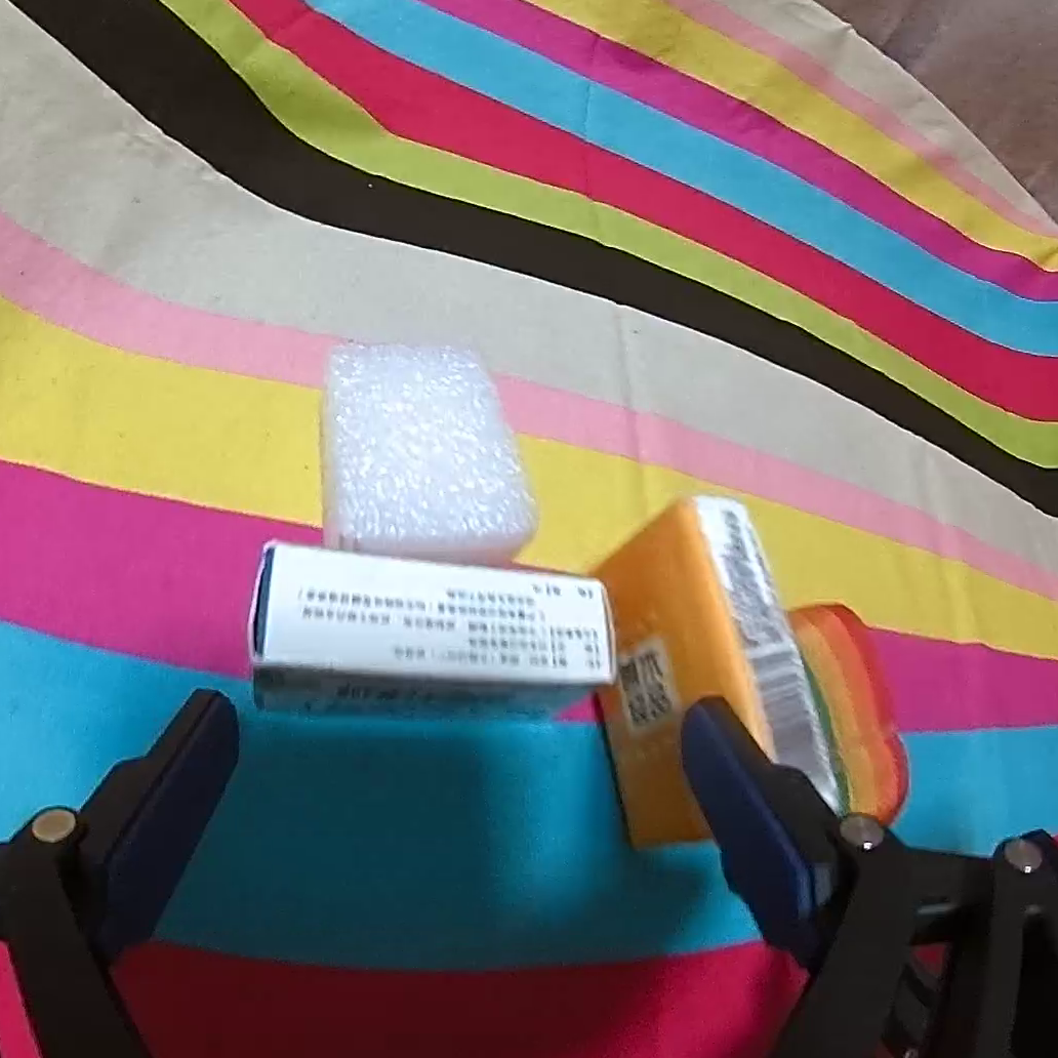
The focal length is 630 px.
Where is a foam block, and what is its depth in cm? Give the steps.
Location: (422, 450)
Edges: (322, 450), (520, 457)
Size in pixels = sqrt((520 - 322)^2 + (457 - 450)^2) = 198 px
Actual size: about 4.6 cm
Distance from the camera = focal length * actual size / size in pixels = 630 * 4.6 / 198 = 14.6 cm
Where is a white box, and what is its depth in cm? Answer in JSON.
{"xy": [433, 645], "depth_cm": 11.7}
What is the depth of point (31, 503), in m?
0.134
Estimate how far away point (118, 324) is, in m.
0.161
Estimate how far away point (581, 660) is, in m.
0.124
